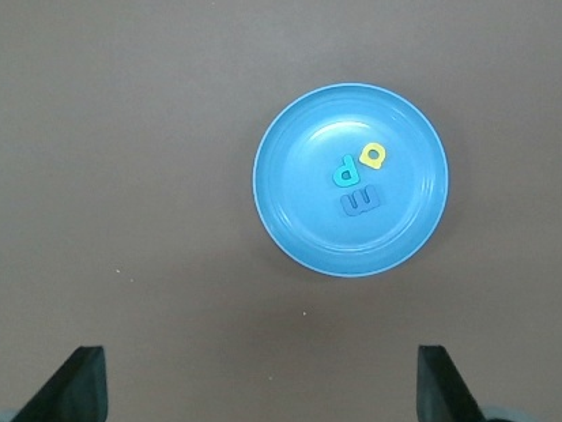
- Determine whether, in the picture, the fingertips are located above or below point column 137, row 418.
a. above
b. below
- a
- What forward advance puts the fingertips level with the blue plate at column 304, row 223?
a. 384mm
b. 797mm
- a
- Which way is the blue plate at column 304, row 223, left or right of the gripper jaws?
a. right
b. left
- a
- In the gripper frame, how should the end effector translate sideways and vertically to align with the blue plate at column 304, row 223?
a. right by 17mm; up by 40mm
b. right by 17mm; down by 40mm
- b
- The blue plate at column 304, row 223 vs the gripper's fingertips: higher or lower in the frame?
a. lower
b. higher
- b
